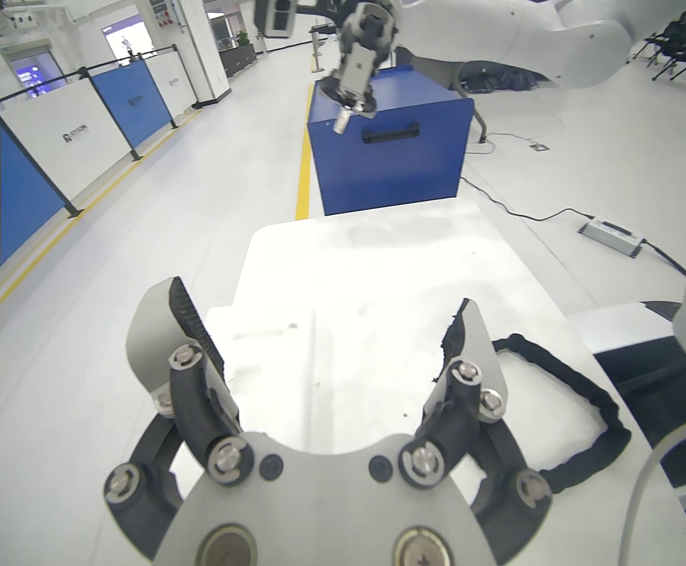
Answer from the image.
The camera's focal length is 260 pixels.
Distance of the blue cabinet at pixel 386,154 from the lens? Roughly 0.66 meters from the viewpoint.
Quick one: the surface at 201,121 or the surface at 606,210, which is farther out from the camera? I think the surface at 201,121.
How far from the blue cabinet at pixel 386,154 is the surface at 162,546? The distance is about 0.76 meters.
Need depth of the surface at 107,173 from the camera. 3.01 meters, roughly.
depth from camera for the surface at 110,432 I'd say 0.98 meters.
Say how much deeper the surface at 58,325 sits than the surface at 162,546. Depth difference is 1.42 meters.
